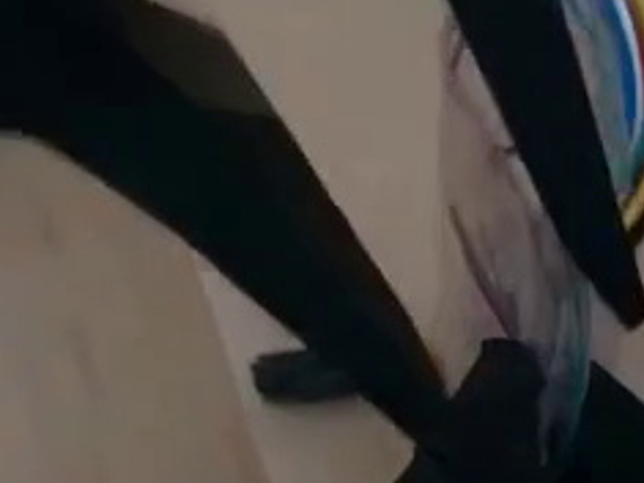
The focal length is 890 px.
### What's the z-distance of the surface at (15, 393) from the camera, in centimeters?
Around 33 cm

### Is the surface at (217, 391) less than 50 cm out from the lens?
Yes

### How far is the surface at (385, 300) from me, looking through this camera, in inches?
Around 5 in

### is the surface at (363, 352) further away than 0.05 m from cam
Yes

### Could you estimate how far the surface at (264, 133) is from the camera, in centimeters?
Around 12 cm

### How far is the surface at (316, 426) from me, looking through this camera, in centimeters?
Around 30 cm

